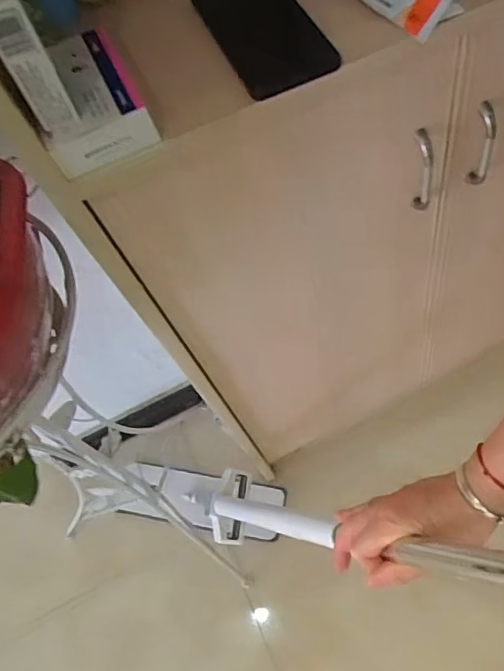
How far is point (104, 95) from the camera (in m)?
0.411
